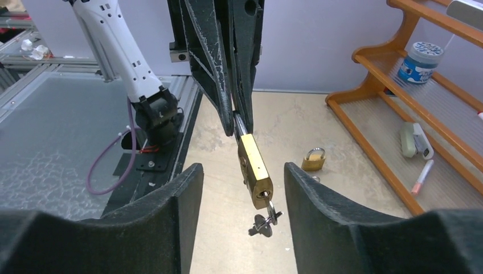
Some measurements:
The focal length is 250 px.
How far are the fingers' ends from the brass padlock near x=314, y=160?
~42.3 cm

